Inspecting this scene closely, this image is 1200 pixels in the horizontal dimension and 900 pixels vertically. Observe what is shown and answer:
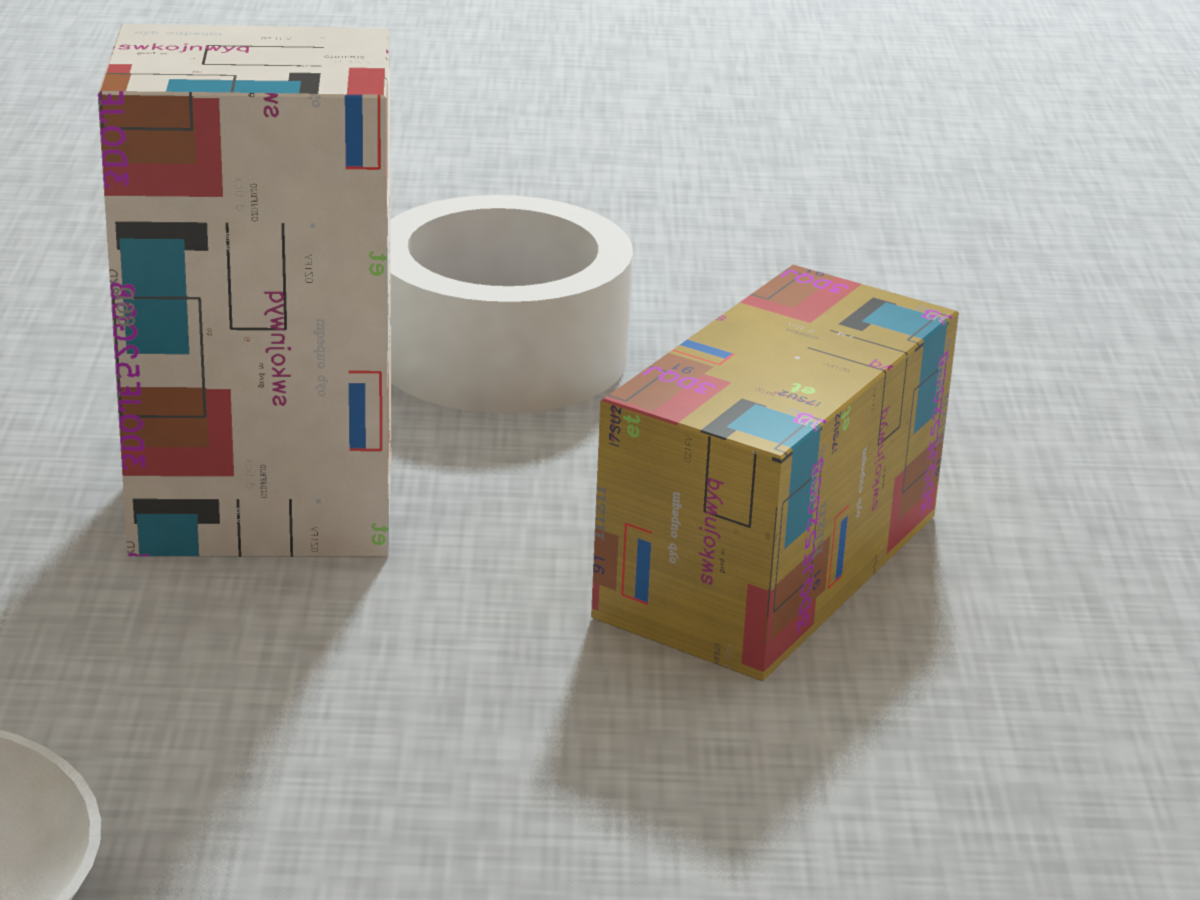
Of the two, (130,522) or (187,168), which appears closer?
(187,168)

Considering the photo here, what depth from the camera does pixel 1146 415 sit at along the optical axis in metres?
0.967

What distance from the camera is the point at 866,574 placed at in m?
0.845

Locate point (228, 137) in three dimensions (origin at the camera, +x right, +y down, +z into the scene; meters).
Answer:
(-0.118, -0.099, 0.772)

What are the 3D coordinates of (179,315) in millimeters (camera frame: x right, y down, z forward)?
(-138, -44, 801)

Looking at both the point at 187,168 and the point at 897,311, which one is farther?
the point at 897,311

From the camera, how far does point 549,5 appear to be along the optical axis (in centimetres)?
138.0

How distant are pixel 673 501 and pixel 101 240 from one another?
39.7 centimetres

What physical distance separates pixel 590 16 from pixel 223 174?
619mm

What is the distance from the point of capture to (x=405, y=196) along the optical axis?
44.56 inches

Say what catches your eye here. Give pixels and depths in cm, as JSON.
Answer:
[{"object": "box", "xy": [770, 467], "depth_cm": 75.5}]

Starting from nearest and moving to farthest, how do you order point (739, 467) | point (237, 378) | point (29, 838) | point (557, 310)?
point (29, 838)
point (739, 467)
point (237, 378)
point (557, 310)

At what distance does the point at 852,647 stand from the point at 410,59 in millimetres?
584

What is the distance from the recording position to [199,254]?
791 mm

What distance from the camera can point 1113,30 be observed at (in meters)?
1.379

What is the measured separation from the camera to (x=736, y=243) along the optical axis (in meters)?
1.099

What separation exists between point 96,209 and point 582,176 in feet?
0.747

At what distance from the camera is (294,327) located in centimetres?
80.5
